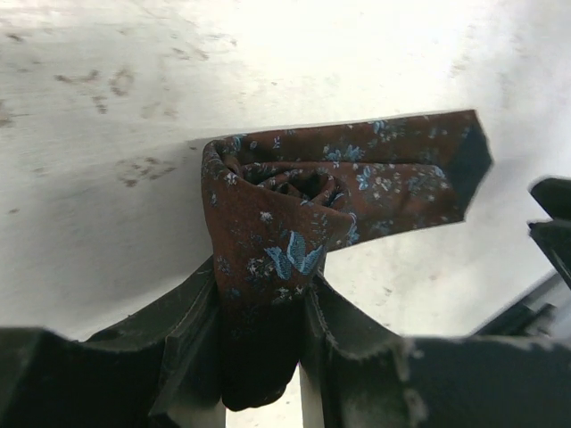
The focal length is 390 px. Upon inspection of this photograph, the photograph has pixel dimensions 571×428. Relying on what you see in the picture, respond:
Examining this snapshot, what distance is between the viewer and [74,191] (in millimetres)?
134

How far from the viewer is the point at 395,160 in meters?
0.23

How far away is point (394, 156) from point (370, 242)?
55mm

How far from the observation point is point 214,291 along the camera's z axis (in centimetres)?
10.6

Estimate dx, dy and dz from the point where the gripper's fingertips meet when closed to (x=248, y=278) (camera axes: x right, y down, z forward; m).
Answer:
(-0.001, -0.001, -0.045)

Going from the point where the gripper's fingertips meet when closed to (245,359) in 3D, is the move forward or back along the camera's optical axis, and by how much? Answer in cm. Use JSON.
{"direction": "back", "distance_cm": 3.9}

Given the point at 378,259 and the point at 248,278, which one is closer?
the point at 248,278

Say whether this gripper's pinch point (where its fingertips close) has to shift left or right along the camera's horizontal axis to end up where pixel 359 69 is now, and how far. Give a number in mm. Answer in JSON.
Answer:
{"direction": "right", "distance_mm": 47}

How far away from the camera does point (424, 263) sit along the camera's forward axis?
292 millimetres

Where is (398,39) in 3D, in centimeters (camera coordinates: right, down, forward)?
(6.0, -9.3, 20.8)

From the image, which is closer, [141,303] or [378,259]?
[141,303]

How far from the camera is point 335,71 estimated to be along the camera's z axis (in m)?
0.19

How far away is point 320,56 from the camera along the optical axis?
0.18 meters

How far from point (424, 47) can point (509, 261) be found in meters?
0.27

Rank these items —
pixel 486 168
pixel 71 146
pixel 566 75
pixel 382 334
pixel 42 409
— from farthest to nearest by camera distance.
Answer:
pixel 566 75, pixel 486 168, pixel 71 146, pixel 382 334, pixel 42 409

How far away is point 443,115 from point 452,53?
0.04 meters

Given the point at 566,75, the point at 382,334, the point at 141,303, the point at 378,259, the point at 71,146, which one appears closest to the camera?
the point at 382,334

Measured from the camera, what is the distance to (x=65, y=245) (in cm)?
13.7

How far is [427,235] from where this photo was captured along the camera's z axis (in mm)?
283

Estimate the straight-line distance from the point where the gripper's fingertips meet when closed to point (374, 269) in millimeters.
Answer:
128

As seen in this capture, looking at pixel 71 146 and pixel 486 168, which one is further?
pixel 486 168

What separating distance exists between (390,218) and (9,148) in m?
0.19

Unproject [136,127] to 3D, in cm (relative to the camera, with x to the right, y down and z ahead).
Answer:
(-5.5, -3.2, 14.1)

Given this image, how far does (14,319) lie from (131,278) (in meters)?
0.04

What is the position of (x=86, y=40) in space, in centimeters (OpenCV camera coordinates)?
(-6.4, -5.6, 12.3)

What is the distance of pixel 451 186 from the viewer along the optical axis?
25.8 centimetres

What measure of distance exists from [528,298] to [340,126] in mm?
401
